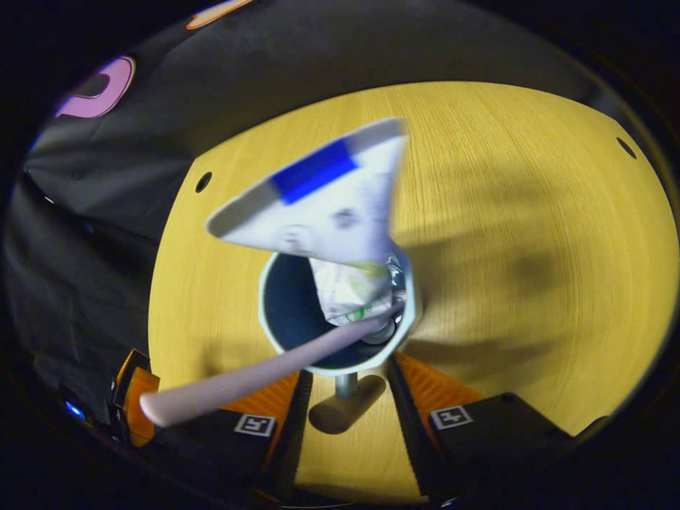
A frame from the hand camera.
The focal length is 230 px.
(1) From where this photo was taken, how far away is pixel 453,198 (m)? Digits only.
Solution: 0.203
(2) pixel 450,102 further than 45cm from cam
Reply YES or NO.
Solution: NO
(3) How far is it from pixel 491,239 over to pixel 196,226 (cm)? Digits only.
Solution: 41.6
